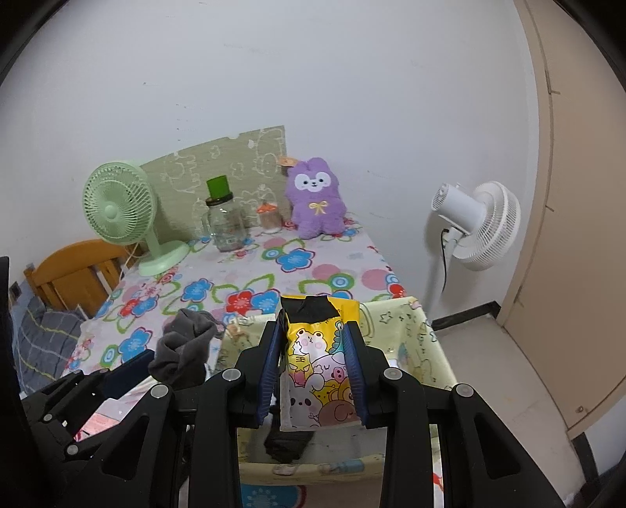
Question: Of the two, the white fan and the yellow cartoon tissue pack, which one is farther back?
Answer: The white fan.

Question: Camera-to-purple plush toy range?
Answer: 0.57 meters.

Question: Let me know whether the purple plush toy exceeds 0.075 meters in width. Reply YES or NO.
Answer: YES.

